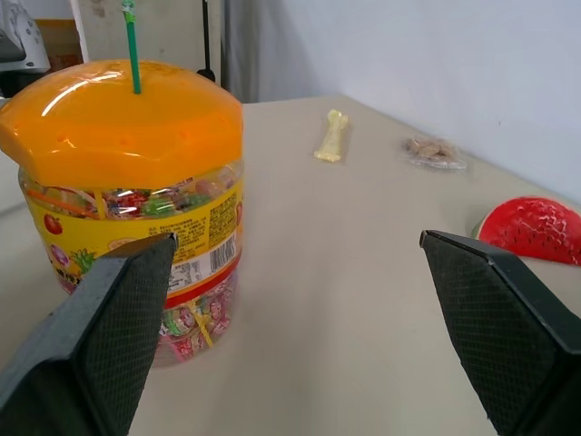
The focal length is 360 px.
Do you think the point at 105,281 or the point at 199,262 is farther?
the point at 199,262

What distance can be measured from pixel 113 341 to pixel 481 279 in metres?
0.07

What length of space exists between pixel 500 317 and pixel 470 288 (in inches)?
0.43

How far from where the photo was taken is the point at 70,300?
0.211 ft

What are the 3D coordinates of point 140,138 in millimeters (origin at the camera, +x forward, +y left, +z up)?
(162, 66, 35)

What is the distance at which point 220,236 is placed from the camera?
22.5 centimetres

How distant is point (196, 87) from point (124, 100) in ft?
0.15

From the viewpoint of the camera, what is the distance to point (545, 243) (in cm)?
43.7

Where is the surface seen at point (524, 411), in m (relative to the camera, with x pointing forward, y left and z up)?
(0.062, -0.042, -0.035)

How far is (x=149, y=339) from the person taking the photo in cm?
8.1

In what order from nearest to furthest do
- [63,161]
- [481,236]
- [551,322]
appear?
[551,322], [63,161], [481,236]

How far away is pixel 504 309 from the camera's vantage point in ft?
0.22

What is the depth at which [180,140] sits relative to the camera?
173mm

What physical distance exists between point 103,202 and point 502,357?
174mm

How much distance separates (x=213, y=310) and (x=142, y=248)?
197 mm

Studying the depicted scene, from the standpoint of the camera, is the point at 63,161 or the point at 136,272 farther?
the point at 63,161

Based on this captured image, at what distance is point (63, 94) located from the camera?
17.0 centimetres

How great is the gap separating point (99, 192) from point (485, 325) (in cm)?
16.8

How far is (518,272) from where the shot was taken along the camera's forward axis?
7.0 centimetres

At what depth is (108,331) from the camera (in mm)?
63

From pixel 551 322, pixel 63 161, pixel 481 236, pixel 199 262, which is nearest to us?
pixel 551 322

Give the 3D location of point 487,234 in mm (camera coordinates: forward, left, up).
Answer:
(435, -248, -23)

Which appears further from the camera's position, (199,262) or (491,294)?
(199,262)
